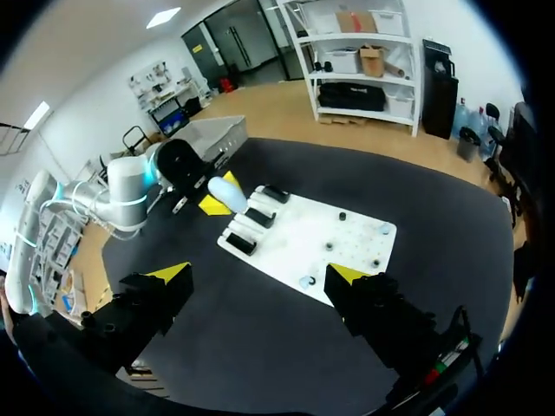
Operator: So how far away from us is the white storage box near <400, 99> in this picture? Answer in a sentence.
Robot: It's roughly 119.8 centimeters from the lens.
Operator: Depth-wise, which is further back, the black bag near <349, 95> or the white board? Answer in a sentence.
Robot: The black bag sits farther back.
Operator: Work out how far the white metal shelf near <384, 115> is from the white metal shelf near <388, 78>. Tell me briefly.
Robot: Around 44.6 centimeters, point to point.
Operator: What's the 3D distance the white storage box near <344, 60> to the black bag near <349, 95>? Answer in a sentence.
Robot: They're about 42.5 centimeters apart.
